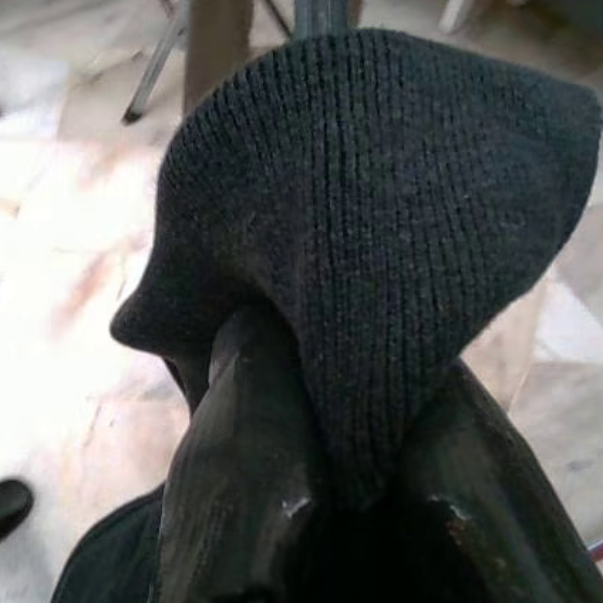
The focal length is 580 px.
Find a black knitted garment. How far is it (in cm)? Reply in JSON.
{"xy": [383, 184], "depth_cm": 5.9}
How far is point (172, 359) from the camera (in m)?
0.121
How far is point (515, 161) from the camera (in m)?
0.062
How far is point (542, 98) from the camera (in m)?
0.066
